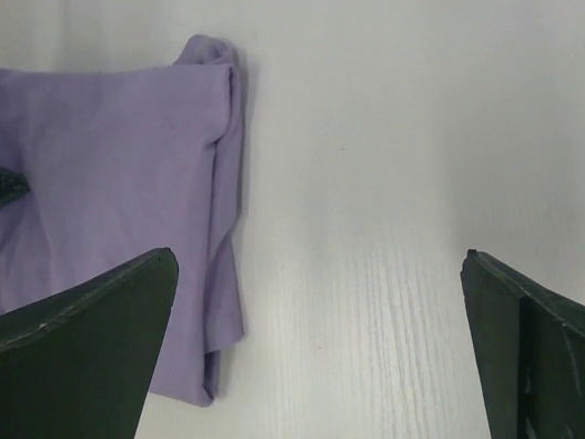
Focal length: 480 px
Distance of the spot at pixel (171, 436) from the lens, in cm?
34.6

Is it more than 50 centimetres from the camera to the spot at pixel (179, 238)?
No

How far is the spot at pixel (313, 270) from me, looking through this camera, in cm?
29.3

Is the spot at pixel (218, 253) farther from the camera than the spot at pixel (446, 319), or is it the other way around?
spot at pixel (218, 253)

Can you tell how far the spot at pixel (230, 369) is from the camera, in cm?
32.2

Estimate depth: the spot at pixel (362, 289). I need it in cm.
27.6

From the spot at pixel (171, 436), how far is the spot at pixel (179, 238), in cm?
14.2

